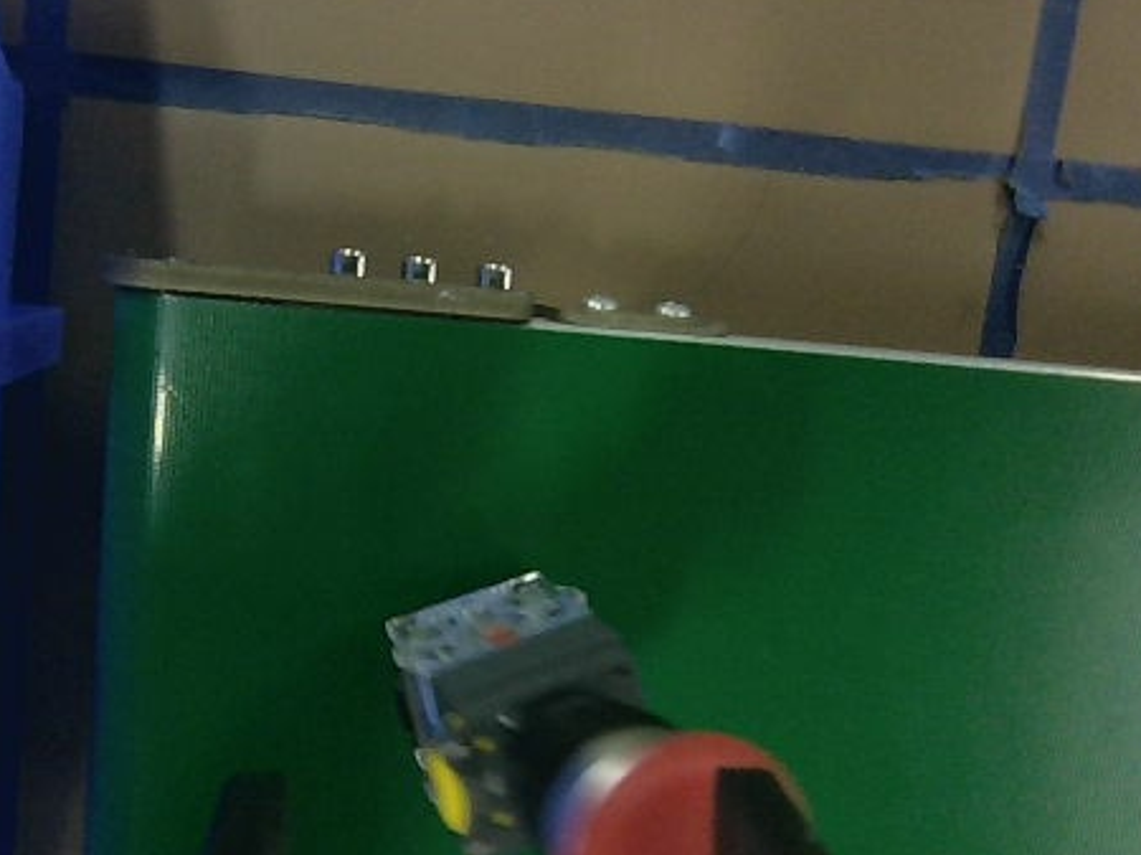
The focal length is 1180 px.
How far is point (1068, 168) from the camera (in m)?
0.296
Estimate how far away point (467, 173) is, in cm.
28.8
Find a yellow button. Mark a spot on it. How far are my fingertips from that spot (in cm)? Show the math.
Where the fingertips would meet: pixel (496, 837), depth ≈ 16.0 cm
Yellow button: pixel (452, 797), depth ≈ 19.9 cm
Ahead = object depth - fingertip depth = 19.9 - 16.0 = 3.9 cm
Right of the fingertips ≈ -0.4 cm
Down from the fingertips ≈ 0.7 cm
Total distance = sqrt(ahead^2 + right^2 + down^2) = sqrt(3.9^2 + (-0.4)^2 + 0.7^2) = 4.0 cm
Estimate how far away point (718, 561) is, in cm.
23.0
